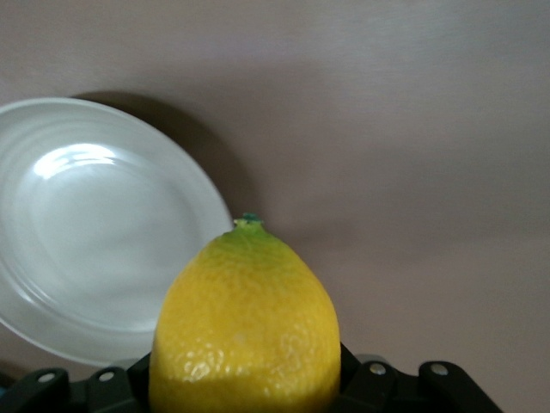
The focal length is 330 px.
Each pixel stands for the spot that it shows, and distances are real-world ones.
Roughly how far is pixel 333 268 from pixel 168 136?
144 mm

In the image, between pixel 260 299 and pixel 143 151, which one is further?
pixel 143 151

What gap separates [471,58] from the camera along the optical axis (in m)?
0.186

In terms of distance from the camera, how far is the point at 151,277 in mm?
239

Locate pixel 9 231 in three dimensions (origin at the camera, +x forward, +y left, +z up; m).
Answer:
(0.230, 0.187, -0.017)

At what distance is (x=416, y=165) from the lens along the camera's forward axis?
209mm

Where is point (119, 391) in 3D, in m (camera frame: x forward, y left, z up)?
(0.095, 0.045, -0.053)

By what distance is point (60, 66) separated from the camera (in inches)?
7.90

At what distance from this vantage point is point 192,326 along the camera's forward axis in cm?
10.1

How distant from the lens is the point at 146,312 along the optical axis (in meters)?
0.250

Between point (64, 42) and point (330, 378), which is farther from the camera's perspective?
point (64, 42)

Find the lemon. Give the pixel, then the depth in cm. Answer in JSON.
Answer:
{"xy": [247, 330], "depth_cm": 9.8}

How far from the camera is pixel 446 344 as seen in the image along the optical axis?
10.05 inches

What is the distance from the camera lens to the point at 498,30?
0.180 metres

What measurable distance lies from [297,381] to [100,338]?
220mm

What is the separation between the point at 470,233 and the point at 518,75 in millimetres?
99

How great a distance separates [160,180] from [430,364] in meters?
0.178

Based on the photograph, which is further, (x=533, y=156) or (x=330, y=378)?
(x=533, y=156)
